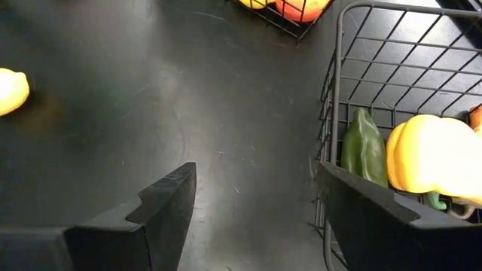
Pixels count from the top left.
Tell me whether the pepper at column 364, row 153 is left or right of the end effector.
right
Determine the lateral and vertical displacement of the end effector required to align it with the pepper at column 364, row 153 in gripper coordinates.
119 mm to the right, then 53 mm down.
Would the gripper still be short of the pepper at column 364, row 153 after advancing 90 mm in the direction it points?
Yes.
